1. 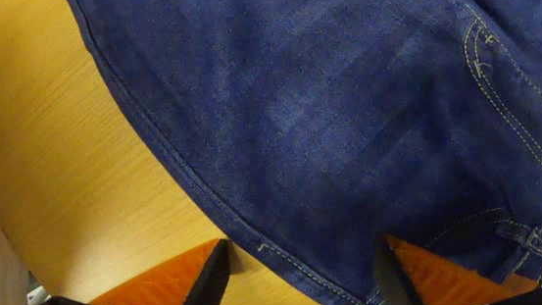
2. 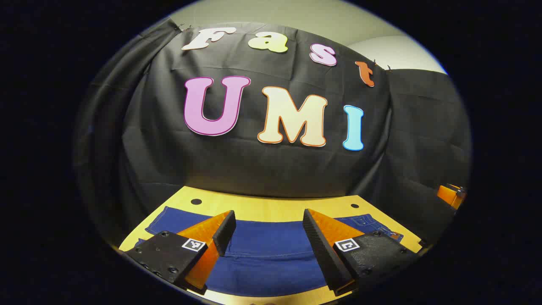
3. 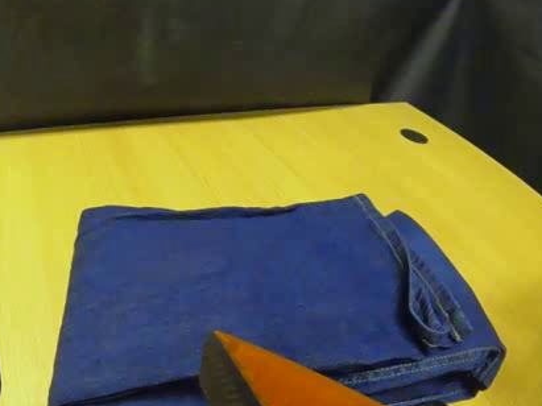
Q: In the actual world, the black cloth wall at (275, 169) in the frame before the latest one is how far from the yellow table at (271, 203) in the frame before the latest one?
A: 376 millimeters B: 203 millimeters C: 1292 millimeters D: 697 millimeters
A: B
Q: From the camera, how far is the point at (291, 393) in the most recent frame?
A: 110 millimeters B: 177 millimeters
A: A
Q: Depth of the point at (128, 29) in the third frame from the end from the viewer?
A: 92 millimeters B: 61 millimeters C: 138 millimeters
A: C
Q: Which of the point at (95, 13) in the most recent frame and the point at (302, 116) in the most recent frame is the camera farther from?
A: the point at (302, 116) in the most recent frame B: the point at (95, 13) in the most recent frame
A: A
